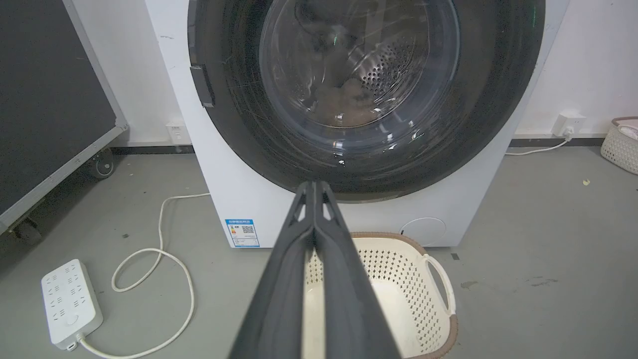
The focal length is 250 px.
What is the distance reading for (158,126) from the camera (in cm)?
106.1

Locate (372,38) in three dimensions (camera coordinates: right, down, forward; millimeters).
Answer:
(87, -213, 380)

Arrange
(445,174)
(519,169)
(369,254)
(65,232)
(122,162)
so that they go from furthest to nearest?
1. (122,162)
2. (519,169)
3. (65,232)
4. (369,254)
5. (445,174)

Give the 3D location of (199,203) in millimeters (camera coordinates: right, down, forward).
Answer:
(-414, 105, 852)

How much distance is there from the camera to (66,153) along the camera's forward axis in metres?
0.79

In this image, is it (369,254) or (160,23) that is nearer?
(160,23)

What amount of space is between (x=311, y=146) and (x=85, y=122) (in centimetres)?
94.1

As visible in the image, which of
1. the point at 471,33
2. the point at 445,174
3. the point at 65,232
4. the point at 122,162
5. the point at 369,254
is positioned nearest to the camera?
the point at 471,33

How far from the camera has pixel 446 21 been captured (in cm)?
34.4

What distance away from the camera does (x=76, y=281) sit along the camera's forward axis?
592 mm

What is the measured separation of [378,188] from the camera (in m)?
0.45

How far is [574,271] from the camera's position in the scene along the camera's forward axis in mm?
585

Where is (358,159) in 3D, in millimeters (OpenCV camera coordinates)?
(74, -25, 441)

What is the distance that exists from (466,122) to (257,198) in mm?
424

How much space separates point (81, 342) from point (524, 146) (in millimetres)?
1598

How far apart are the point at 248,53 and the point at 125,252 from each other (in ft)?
2.30

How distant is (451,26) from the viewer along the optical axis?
0.34 meters

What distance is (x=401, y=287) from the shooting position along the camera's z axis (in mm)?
561

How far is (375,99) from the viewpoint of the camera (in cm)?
43.4

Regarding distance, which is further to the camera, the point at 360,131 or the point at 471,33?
the point at 360,131

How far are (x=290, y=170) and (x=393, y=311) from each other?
388 millimetres

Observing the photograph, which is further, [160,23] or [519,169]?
[519,169]

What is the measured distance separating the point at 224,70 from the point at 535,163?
3.889 ft
